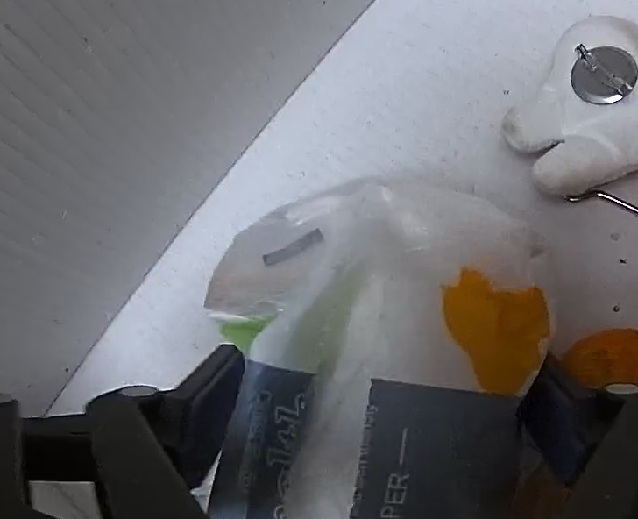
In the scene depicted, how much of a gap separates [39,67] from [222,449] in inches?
2.99

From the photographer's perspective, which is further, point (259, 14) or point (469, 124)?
point (469, 124)

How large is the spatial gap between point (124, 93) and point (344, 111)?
0.08m

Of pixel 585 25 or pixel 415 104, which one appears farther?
pixel 415 104

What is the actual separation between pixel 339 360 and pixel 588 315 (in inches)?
3.63

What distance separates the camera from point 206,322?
0.19m

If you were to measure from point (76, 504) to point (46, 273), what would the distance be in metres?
0.07

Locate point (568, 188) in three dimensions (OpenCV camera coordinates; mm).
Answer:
(64, -18, 161)

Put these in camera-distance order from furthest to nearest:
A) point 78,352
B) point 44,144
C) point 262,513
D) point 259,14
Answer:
point 78,352 > point 259,14 > point 44,144 > point 262,513

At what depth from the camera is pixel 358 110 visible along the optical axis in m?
0.19

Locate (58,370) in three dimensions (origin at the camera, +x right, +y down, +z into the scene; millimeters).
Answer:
(-76, 33, 180)

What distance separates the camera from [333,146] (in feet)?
0.62

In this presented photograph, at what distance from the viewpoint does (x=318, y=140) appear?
0.19 m

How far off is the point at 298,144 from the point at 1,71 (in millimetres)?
101

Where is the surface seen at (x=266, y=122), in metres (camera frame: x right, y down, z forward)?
(-0.016, -0.041, 0.194)

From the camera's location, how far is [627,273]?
0.548 feet

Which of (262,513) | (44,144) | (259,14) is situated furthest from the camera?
(259,14)

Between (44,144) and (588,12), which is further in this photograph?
(588,12)

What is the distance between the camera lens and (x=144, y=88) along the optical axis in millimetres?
140

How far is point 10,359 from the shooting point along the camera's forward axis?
0.16 meters

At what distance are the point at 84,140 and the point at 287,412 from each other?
74mm

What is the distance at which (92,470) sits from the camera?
0.294ft

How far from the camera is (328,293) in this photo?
10.9 centimetres
